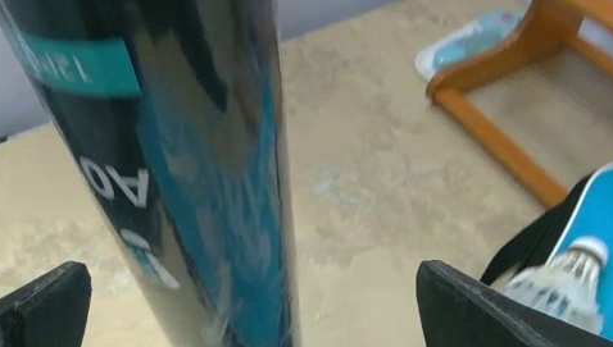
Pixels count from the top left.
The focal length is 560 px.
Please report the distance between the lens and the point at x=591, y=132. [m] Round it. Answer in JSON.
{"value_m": 0.57}

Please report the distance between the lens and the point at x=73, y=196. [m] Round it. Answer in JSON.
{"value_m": 0.54}

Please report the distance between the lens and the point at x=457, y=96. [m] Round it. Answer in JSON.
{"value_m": 0.58}

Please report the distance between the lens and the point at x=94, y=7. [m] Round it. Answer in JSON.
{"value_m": 0.10}

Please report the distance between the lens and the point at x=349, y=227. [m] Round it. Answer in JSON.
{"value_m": 0.50}

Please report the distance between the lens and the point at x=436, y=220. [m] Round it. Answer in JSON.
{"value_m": 0.51}

